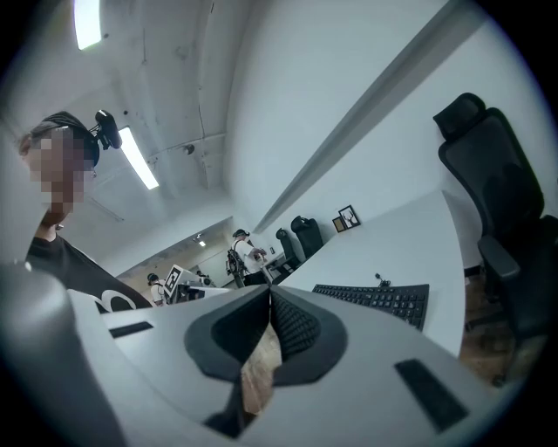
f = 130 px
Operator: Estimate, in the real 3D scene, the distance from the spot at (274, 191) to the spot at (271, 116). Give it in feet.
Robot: 2.9 ft
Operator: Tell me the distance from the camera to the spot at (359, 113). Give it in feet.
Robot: 2.2 ft
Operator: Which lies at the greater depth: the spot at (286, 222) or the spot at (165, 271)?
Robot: The spot at (165, 271)
